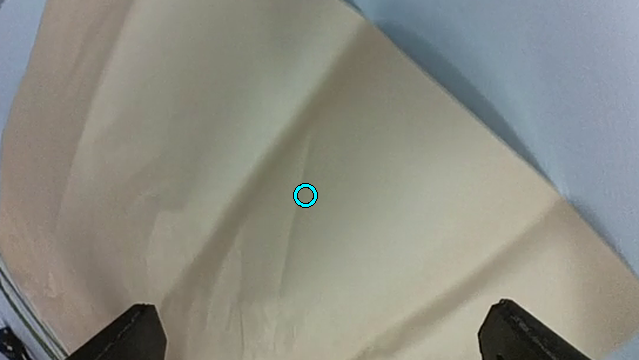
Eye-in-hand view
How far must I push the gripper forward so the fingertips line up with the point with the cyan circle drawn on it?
5 in
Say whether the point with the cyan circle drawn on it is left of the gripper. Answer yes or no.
yes
